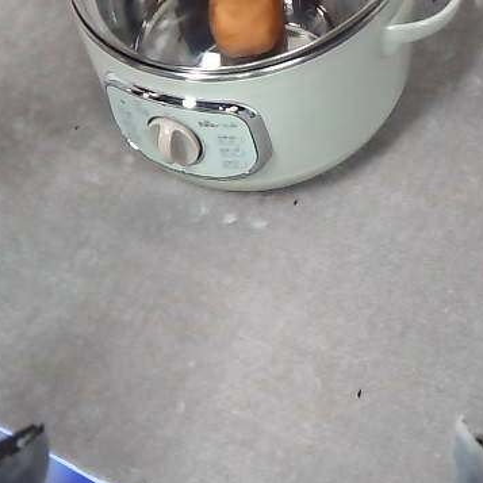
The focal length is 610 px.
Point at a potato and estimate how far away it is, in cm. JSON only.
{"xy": [244, 26], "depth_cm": 44.0}
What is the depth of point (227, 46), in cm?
45.6
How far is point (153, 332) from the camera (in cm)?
45.7
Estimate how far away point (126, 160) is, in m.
0.522
